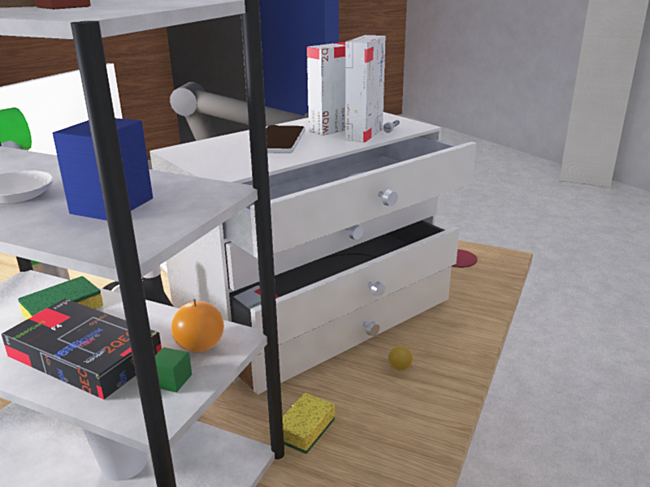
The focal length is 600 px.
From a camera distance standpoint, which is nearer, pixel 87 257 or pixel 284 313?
pixel 87 257

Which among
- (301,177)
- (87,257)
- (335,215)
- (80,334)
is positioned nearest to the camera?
(87,257)

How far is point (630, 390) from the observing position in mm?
1948

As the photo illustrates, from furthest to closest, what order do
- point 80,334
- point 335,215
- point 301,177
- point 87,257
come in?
point 301,177
point 335,215
point 80,334
point 87,257

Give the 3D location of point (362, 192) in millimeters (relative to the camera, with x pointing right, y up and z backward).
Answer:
(60, 80, -949)

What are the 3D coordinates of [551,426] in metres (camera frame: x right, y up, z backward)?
(0.677, -0.548, -1.804)

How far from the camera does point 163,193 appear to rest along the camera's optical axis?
27.20 inches

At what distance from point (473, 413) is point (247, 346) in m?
0.414

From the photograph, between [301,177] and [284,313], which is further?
[301,177]

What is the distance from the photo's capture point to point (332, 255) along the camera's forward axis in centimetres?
124.6

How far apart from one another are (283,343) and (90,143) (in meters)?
0.513

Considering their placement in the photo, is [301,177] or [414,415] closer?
[414,415]

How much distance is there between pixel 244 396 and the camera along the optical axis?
100.8 centimetres

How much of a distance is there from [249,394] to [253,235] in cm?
31.1

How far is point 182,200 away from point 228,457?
0.410 metres

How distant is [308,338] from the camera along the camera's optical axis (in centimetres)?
103.2

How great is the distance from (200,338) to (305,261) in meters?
0.340

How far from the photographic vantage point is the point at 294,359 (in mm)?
1027

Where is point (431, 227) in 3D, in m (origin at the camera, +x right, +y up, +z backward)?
(0.217, 0.032, -1.231)

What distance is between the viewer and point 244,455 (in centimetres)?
87.3

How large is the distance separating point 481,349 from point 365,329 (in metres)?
0.218

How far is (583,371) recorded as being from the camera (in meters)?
2.037

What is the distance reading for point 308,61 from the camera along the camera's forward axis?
1.084 m
